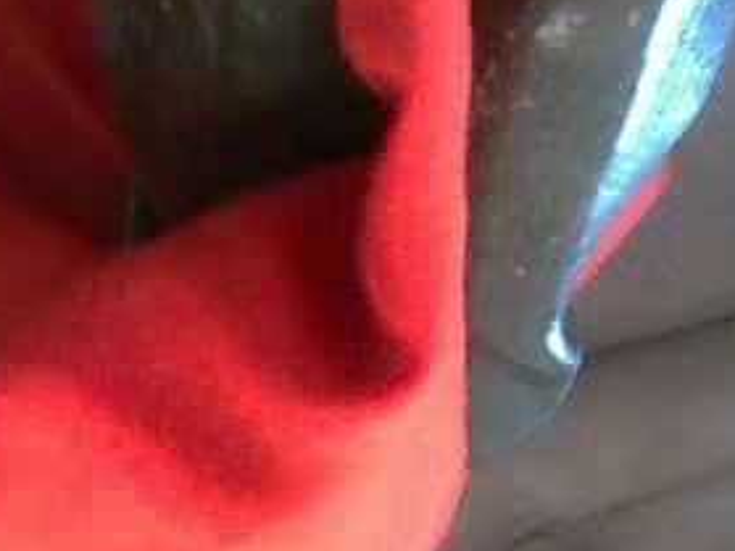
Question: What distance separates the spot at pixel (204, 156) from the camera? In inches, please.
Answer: approximately 2.4 inches

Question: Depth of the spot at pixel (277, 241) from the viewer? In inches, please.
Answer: approximately 2.4 inches

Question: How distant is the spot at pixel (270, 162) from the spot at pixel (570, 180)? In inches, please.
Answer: approximately 0.7 inches

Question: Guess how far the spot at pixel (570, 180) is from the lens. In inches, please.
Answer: approximately 2.5 inches

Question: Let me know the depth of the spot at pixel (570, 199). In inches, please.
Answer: approximately 2.5 inches

